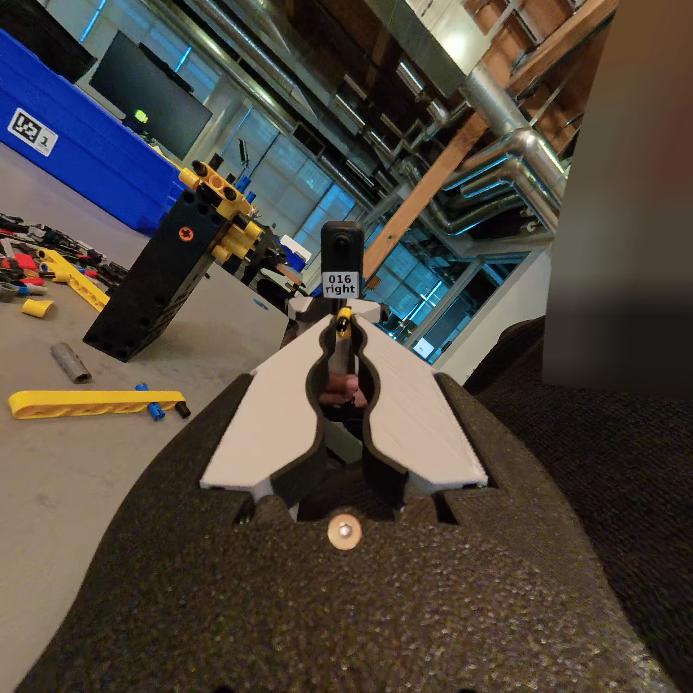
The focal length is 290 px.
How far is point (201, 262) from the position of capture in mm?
172

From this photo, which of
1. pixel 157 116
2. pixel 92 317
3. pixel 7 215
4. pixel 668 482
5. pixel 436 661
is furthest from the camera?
pixel 157 116

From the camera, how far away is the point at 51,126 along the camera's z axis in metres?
0.344

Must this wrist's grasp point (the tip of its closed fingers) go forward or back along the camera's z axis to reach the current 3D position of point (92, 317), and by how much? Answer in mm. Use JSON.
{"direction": "forward", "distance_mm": 35}

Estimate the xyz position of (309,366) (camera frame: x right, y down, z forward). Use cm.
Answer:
(-1.3, 0.7, 9.8)

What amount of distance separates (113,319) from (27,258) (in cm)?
8.8

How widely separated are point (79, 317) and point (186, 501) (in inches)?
7.27

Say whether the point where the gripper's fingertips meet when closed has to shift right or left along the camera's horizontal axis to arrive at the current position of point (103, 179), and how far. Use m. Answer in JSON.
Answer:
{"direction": "left", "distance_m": 0.313}

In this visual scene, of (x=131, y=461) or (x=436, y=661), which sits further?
(x=131, y=461)

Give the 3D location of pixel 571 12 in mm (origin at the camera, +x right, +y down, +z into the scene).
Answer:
(1629, -2422, 2108)

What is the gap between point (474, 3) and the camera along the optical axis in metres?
2.368

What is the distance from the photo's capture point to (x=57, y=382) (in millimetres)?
133

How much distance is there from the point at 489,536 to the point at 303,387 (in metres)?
0.058

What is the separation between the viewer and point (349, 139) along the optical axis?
183.43 inches

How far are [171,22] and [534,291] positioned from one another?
7.084m

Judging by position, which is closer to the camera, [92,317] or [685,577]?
[685,577]

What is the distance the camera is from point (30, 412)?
11.1 centimetres

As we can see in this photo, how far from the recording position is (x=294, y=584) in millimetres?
45

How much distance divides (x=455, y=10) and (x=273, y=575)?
310.2 centimetres

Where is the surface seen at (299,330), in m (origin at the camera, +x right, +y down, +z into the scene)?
(-0.033, -0.011, 0.206)

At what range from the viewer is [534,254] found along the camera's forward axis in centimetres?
291.2

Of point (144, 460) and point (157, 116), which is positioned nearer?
point (144, 460)

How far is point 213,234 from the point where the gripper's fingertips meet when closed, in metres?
0.087

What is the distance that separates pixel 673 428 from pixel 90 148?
1.963 ft

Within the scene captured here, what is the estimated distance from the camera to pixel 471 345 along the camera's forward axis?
2995 mm

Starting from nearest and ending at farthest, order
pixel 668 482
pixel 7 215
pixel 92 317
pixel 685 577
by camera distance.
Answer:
pixel 685 577
pixel 668 482
pixel 92 317
pixel 7 215

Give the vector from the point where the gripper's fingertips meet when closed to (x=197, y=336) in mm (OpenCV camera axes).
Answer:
(-136, 6, 112)
